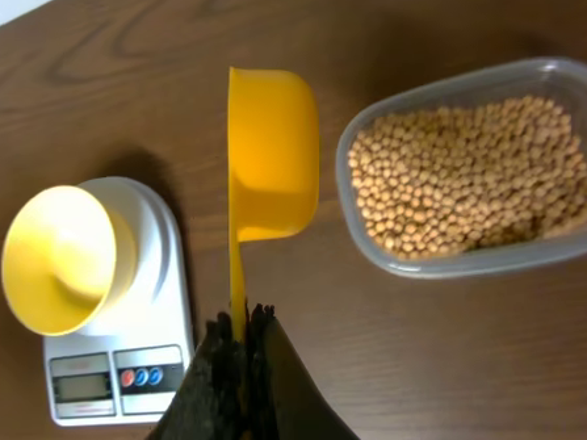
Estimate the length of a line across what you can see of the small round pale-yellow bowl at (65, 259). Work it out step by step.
Real size ~ 12.0 cm
Edges: (48, 334), (71, 185)
Size in pixels = sqrt((71 - 48)**2 + (334 - 185)**2) = 151 px
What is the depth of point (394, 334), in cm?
31.8
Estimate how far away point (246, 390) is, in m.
0.070
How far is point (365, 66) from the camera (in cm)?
36.5
